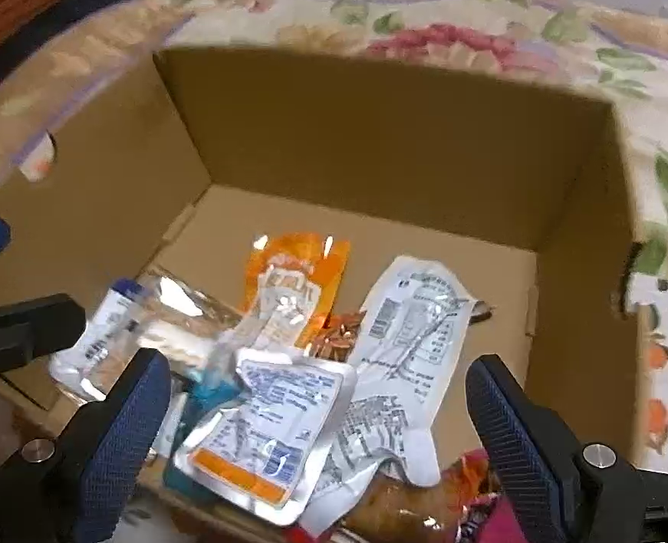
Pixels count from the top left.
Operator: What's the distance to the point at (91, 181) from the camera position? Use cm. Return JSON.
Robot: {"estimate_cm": 27.0}
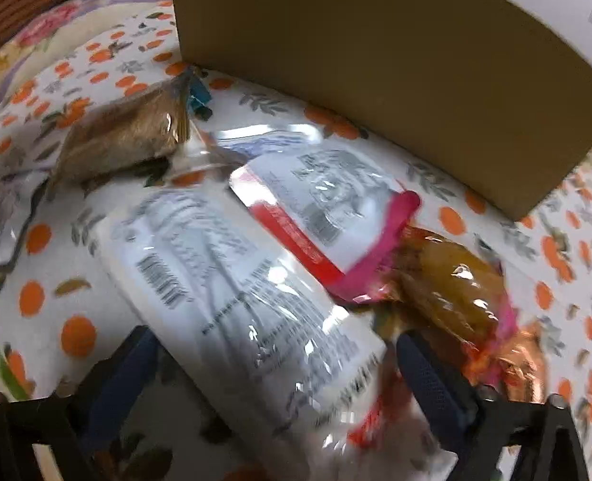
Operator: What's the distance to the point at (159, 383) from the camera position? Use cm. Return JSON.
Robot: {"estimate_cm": 10.1}
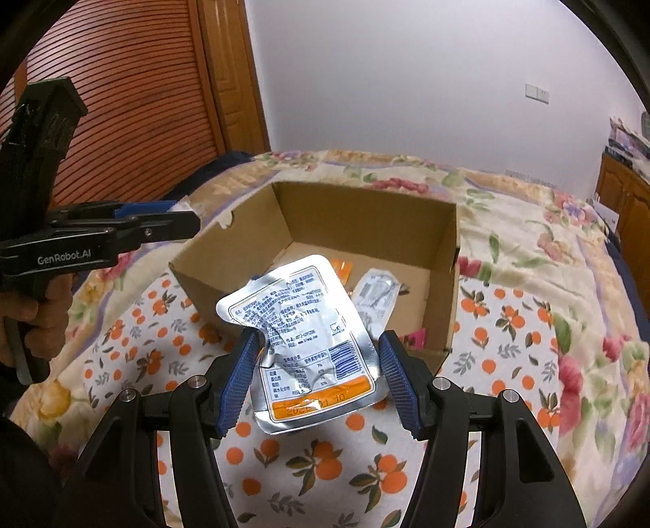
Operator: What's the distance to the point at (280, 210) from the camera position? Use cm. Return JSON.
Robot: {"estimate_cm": 44.7}
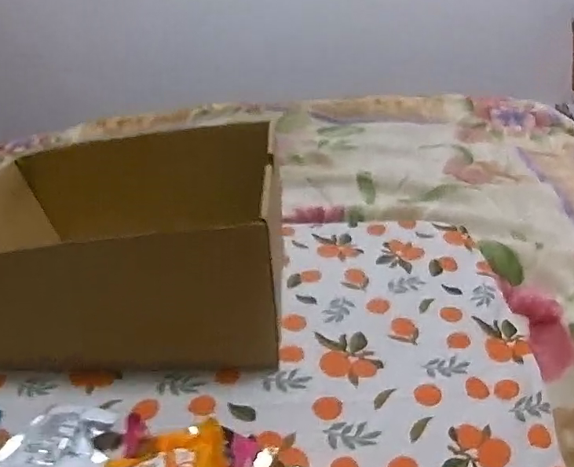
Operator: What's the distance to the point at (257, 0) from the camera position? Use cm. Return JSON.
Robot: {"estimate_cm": 167.0}
